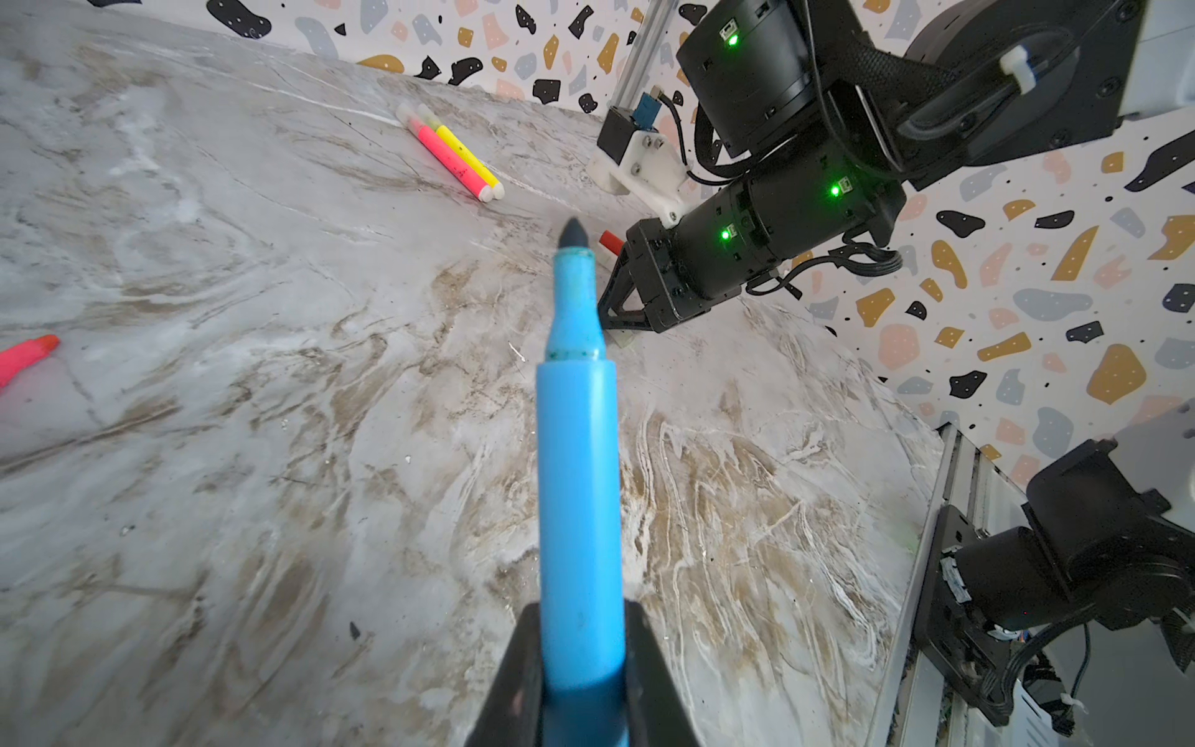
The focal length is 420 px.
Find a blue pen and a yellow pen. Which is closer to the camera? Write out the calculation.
Blue pen: at (582, 626), depth ≈ 6.6 cm
Yellow pen: at (429, 117), depth ≈ 42.8 cm
Depths: 6.6 < 42.8
Closer: blue pen
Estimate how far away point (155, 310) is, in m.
0.212
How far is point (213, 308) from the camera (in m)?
0.225
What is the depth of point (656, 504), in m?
0.279
